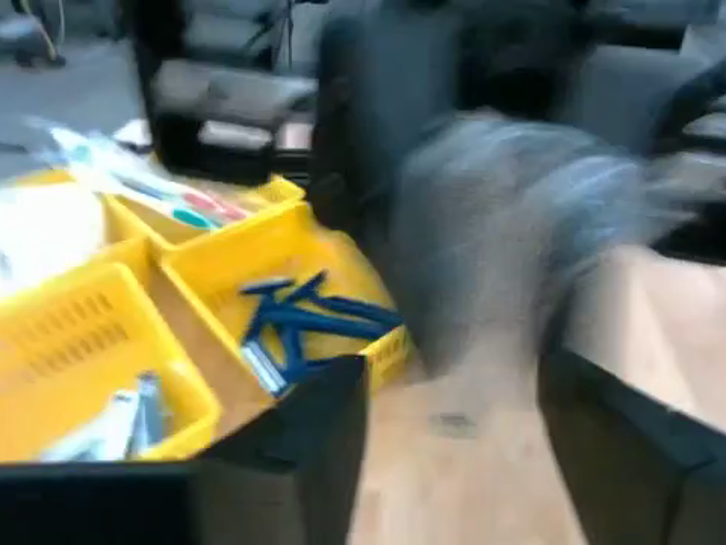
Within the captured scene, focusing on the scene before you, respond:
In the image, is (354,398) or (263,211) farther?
(263,211)

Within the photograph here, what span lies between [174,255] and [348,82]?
0.846 feet

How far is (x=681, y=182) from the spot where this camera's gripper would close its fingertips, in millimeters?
89

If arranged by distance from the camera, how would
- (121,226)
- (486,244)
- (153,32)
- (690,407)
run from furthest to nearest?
(121,226) > (690,407) > (153,32) > (486,244)

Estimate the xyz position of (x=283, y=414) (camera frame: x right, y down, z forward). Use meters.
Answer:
(-0.012, 0.021, 0.073)

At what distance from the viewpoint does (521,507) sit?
0.242 m

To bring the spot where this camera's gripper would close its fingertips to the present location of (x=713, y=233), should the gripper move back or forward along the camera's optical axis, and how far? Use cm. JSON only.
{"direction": "forward", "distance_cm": 3.4}

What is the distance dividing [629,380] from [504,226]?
268 millimetres

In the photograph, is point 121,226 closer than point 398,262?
No

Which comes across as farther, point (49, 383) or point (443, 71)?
point (49, 383)

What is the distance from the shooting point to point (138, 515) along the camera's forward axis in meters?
0.038

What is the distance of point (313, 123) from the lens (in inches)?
4.95

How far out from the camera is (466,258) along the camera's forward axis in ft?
0.268

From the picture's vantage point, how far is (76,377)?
0.330 meters

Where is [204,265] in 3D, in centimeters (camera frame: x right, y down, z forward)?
(-10.8, -0.5, 35.0)

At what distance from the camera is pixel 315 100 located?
0.399 feet

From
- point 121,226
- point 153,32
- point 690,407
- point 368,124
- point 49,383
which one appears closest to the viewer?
point 368,124

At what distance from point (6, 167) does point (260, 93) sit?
9.750ft

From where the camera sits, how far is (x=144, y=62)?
0.439 feet

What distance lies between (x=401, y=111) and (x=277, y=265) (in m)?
0.292

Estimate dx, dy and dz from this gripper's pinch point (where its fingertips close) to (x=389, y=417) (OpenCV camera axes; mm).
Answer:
(-4, 66, 183)

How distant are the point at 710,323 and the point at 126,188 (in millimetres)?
445

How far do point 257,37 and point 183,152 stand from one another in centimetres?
4.0

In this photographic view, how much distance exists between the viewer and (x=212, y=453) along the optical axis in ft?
0.205

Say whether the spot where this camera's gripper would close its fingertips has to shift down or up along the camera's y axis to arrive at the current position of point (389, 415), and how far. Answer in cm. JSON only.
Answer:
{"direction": "down", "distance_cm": 6.5}

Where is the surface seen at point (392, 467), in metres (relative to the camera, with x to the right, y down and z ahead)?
(0.017, 0.107, 0.267)

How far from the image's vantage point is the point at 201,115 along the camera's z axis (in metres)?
0.145
